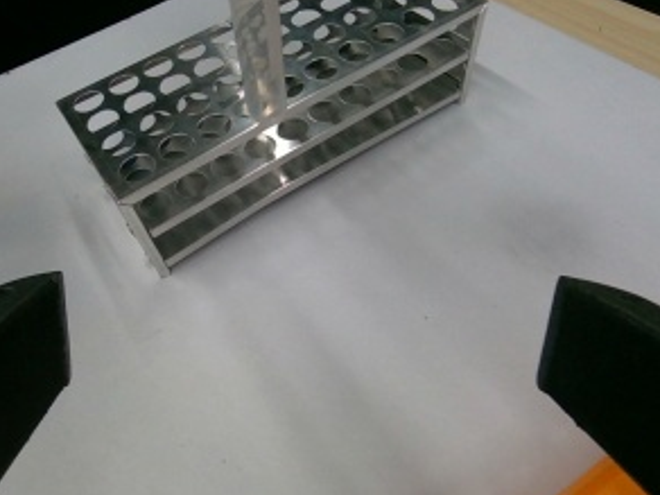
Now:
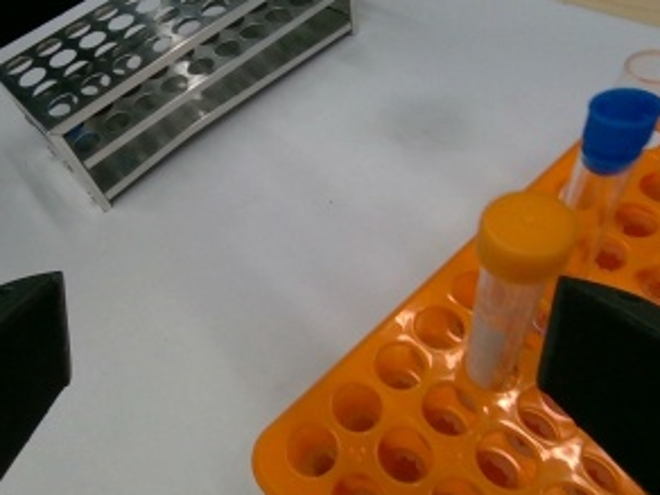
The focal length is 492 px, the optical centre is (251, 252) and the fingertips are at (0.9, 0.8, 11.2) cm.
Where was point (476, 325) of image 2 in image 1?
out of view
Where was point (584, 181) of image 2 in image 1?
out of view
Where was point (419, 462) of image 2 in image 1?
out of view
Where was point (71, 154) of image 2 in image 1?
[137, 222]
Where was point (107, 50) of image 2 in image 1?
[191, 102]
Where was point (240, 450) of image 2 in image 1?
out of view
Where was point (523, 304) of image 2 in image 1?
out of view
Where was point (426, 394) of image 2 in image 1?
out of view
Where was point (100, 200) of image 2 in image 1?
[158, 263]
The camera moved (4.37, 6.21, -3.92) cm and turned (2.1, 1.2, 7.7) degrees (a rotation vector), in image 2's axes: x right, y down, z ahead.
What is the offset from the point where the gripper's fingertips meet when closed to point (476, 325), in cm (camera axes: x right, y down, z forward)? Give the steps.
Match in image 1: out of view, so can't triangulate
Depth by eye ≈ 14.8 cm
Right of the camera = (x - centre x) × depth / focal length = (476 - 251) × 14.8 / 492 = 6.8 cm
Down from the camera = (y - centre y) × depth / focal length = (325 - 252) × 14.8 / 492 = 2.2 cm
From the fingertips = (right, down, depth) - fingertips = (6.8, 2.2, 14.8) - (0.9, 0.8, 11.2) = (5.9, 1.4, 3.6) cm
Would closing now pinch that exact spot? no
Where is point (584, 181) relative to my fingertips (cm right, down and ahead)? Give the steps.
Match in image 1: out of view, so can't triangulate
Depth by eye ≈ 14.6 cm
Right of the camera = (x - centre x) × depth / focal length = (584 - 251) × 14.6 / 492 = 9.9 cm
Down from the camera = (y - centre y) × depth / focal length = (181 - 252) × 14.6 / 492 = -2.1 cm
From the fingertips = (right, down, depth) - fingertips = (9.9, -2.1, 14.6) - (0.9, 0.8, 11.2) = (9.0, -2.9, 3.4) cm
Would closing now pinch that exact spot? no
